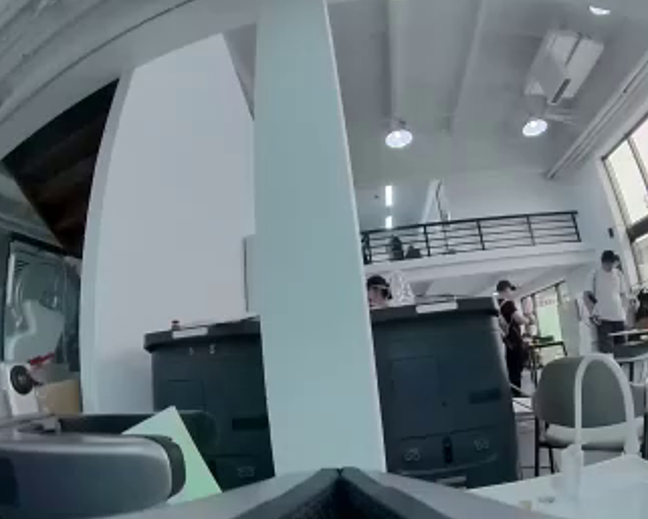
<question>Okay, how far behind the spot at <283, 99> does the spot at <402, 200> sit?</question>
<answer>5.94 m</answer>
<question>Okay, how far behind the spot at <580, 386> does the spot at <463, 57> sit?</question>
<answer>3.83 m</answer>
<question>Okay, how far behind the spot at <449, 449> does the spot at <376, 150> sit?</question>
<answer>5.63 m</answer>
<question>Does the spot at <445, 104> fall at a range of less than 2 m from the camera? Reply YES or NO.</question>
<answer>NO</answer>
<question>What is the distance between the spot at <449, 449> and the spot at <580, 386>, measured point to point?</question>
<answer>0.45 m</answer>
<question>If I drew a straight line from the spot at <376, 150> to the spot at <283, 99>, how long would it be?</question>
<answer>6.12 m</answer>
<question>Give an estimate of the distance between the spot at <463, 57> and the spot at <445, 104>.</question>
<answer>1.10 m</answer>
